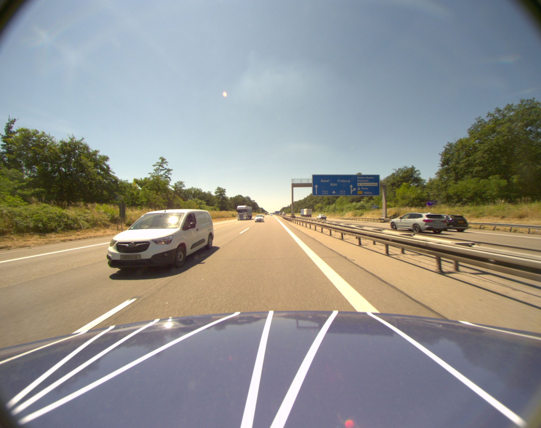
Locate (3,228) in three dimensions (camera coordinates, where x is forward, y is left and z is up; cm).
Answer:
(1147, 1617, -76)

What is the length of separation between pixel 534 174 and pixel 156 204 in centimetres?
6228

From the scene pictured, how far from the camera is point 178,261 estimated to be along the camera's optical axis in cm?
555

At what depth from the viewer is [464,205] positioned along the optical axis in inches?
1227

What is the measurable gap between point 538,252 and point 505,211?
63.4 feet

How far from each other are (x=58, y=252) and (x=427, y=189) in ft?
240

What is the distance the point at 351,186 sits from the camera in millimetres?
40127

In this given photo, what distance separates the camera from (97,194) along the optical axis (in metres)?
30.3

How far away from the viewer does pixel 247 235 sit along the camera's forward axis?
15.1 metres

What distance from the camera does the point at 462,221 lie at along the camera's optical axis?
39.1 feet

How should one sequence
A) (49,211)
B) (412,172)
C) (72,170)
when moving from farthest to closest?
(412,172)
(72,170)
(49,211)

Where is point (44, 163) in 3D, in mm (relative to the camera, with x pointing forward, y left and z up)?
(24227, 28930, 6629)

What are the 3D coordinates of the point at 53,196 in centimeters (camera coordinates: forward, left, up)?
(2257, 2593, 232)

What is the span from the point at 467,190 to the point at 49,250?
44526 millimetres

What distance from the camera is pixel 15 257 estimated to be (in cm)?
890

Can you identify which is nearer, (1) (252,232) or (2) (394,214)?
(1) (252,232)

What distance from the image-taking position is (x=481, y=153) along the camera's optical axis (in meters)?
26.6

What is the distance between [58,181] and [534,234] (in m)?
51.9

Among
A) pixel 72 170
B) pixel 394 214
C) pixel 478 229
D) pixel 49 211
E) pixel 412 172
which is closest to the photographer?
pixel 478 229

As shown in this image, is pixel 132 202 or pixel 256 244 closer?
pixel 256 244

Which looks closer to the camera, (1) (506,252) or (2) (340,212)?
(1) (506,252)

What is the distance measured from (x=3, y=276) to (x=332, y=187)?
4099 cm

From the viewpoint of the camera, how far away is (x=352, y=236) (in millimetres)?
8482
